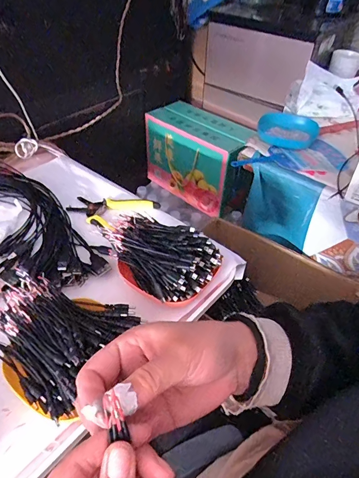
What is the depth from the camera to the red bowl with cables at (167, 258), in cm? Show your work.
Edges: (97, 224), (203, 288)
Real size parallel to the image plane ≈ 18.7 cm
Size in pixels = √((203 − 97)² + (288 − 224)²) = 124 px
Focal length ≈ 340 px
Depth = focal length × real size / size in pixels = 340 × 18.7 / 124 = 51.3 cm
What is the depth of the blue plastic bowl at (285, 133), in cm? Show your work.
Edges: (257, 124), (317, 137)
Real size parallel to the image plane ≈ 14.7 cm
Size in pixels = √((317 − 257)² + (137 − 124)²) = 61 px
Depth = focal length × real size / size in pixels = 340 × 14.7 / 61 = 81.9 cm
